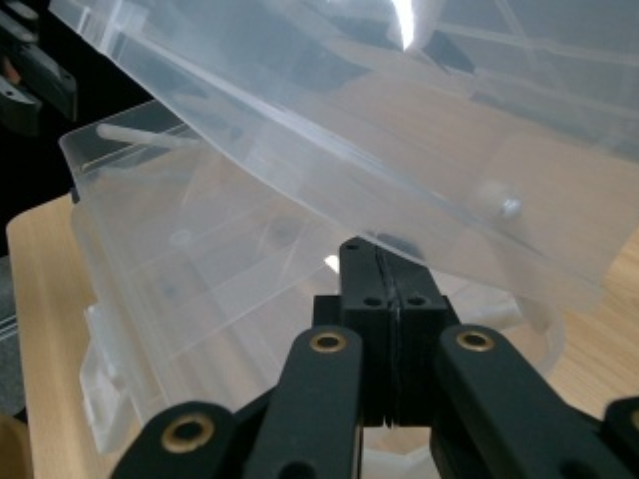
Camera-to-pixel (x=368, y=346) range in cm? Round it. 8 centimetres
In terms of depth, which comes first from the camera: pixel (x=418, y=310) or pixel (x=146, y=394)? Pixel (x=418, y=310)
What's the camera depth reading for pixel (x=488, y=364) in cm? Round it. 6 centimetres
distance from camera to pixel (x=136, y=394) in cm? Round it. 22 centimetres
